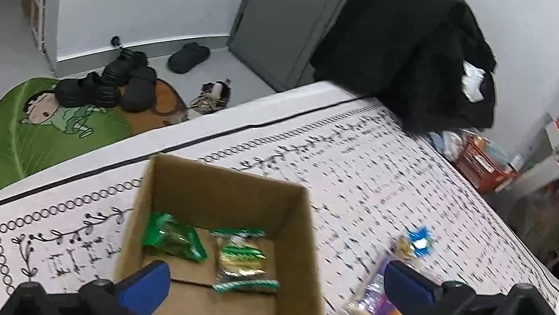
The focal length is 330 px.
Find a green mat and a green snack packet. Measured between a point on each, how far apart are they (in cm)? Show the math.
Green mat: at (61, 124), depth ≈ 86.3 cm
Green snack packet: at (173, 237), depth ≈ 28.5 cm
Gap across the image ≈ 63.8 cm
Depth gap = 86.3 - 28.5 = 57.8 cm
Total distance = √(gap across the image² + depth gap²) = √(63.8² + 57.8²) = 86.1 cm
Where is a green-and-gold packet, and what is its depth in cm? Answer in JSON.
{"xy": [242, 261], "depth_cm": 30.2}
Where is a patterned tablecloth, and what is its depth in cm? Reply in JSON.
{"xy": [369, 164], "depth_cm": 52.0}
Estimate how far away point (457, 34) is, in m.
0.566
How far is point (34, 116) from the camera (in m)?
0.835
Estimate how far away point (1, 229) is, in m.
0.238
